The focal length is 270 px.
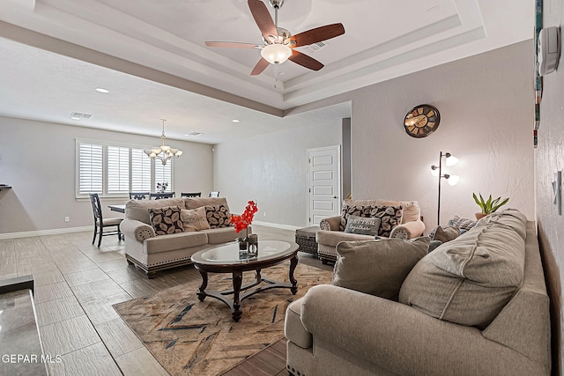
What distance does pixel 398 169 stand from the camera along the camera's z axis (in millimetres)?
4461

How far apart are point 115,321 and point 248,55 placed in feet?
13.0

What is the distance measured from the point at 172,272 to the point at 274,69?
3753 mm

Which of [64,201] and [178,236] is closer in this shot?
[178,236]

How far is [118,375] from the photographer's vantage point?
1.64 metres

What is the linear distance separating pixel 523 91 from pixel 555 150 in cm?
355

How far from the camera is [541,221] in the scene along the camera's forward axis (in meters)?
1.75

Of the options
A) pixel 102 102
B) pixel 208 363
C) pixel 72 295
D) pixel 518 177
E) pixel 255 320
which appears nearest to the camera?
pixel 208 363

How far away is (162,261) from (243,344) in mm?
1997

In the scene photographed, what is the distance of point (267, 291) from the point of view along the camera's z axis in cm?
289

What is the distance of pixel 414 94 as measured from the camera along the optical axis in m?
4.28

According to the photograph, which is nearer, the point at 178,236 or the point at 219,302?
the point at 219,302

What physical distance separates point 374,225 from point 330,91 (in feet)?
9.02

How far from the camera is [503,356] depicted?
0.81m

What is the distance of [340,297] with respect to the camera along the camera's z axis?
119cm

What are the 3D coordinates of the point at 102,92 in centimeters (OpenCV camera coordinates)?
(-307, -164, 453)

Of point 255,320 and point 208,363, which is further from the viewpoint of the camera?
point 255,320

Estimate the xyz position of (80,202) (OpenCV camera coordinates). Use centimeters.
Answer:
(-530, 37, 697)

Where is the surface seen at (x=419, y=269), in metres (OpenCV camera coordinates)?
(0.58, 0.34, 1.11)

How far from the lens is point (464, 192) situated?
12.6 ft

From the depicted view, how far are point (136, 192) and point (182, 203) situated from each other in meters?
4.54

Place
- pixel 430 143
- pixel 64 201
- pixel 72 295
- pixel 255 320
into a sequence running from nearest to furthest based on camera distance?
1. pixel 255 320
2. pixel 72 295
3. pixel 430 143
4. pixel 64 201

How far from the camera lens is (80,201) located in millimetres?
6973
